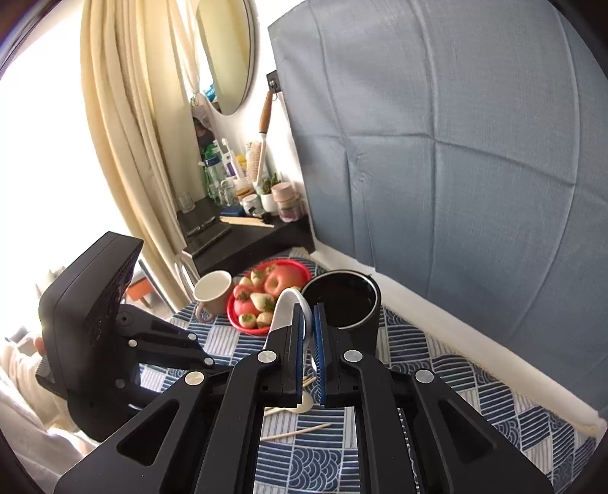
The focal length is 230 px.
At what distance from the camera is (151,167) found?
0.81 metres

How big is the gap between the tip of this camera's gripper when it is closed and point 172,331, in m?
0.12

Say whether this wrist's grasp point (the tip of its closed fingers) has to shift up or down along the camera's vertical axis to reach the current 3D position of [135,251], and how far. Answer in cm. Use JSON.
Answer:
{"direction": "up", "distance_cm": 3.7}

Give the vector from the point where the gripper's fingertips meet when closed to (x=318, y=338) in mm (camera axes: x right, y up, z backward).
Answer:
(5, 1, 36)

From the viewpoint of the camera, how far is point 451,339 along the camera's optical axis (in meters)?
0.35

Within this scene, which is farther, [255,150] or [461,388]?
[255,150]

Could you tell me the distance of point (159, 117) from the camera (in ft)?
2.50

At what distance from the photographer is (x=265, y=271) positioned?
44.7 centimetres

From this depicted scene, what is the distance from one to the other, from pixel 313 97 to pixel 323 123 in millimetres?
62

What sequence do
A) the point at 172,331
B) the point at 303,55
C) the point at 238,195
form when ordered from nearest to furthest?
the point at 172,331 < the point at 303,55 < the point at 238,195

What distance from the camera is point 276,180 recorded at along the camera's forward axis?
69.1 centimetres

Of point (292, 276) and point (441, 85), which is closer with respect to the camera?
point (441, 85)

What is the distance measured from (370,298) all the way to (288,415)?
0.23 meters

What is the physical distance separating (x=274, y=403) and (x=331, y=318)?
283mm

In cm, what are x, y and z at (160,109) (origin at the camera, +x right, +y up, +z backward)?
(-63.2, 63.4, -74.5)

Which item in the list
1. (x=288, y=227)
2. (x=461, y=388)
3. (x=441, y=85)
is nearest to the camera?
(x=441, y=85)

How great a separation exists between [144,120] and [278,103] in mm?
648

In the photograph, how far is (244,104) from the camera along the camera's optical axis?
0.64 m

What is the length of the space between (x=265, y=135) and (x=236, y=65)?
0.32m

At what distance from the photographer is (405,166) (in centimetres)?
32.1

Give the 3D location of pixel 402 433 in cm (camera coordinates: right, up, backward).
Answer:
(2.6, -4.7, -4.3)

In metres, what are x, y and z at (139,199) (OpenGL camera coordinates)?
(-0.719, 0.233, -0.824)

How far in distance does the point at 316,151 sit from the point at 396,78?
26.7 centimetres

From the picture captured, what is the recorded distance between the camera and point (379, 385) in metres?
0.06

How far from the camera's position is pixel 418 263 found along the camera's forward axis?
39.9cm

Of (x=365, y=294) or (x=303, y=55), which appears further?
(x=303, y=55)

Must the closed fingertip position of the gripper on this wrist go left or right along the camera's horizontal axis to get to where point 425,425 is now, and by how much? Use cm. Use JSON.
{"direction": "right", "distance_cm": 3.4}
